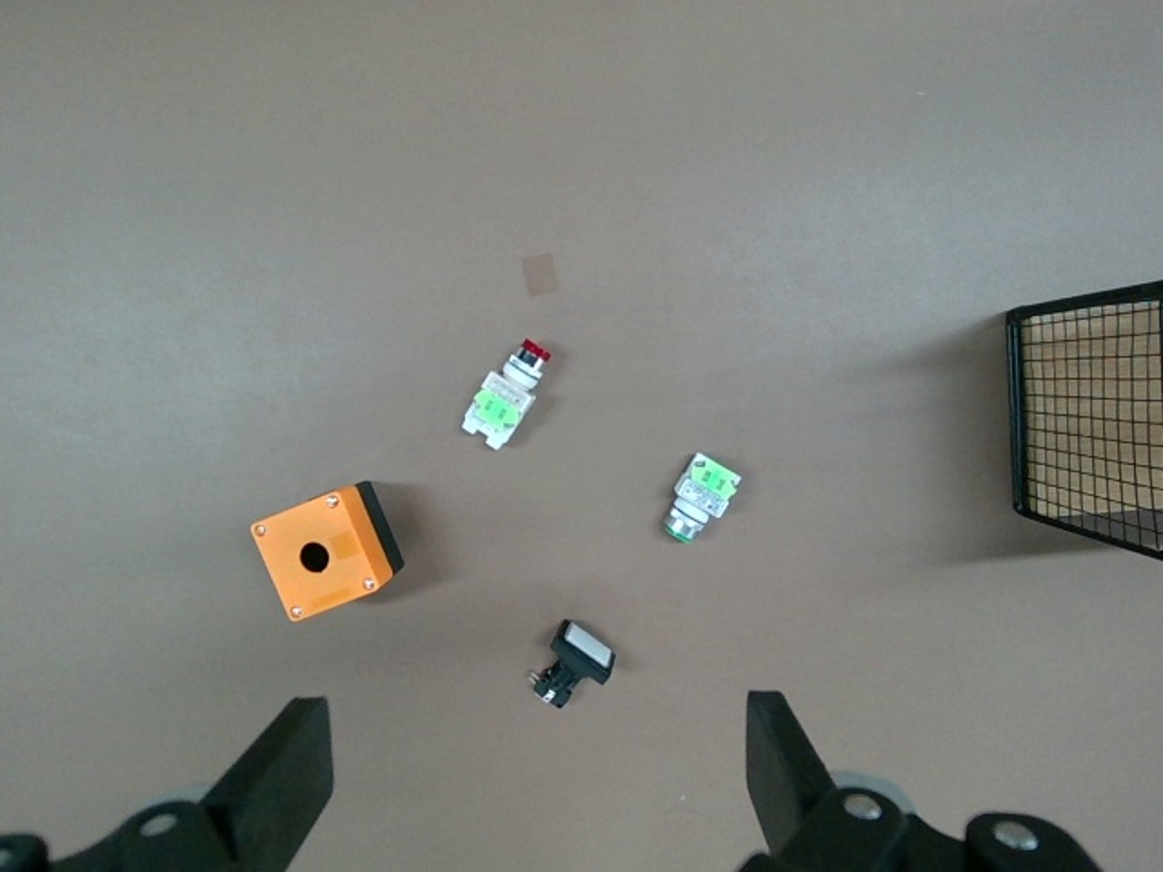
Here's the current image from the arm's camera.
- will need to grip the orange box, how wide is it
Reply in plain English.
- For the orange box, the width is 9.1 cm.
- Give me the range from the camera to the orange box. Reply in plain English.
- Looking through the camera, the orange box is about 49.5 cm away.
